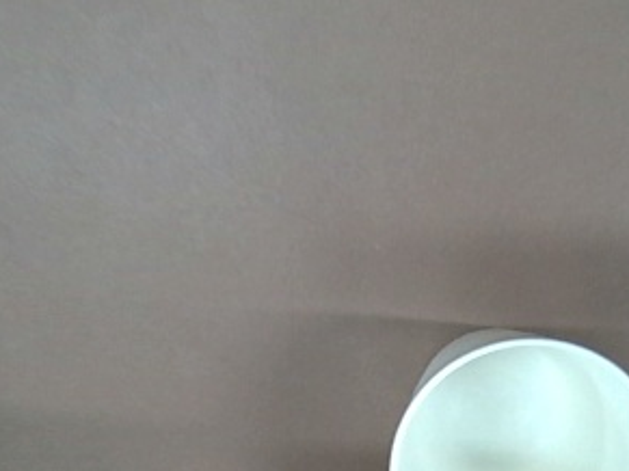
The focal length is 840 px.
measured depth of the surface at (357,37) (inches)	11.9
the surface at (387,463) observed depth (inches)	12.1
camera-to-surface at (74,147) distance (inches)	12.3
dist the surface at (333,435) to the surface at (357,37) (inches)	5.6
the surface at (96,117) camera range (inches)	12.2
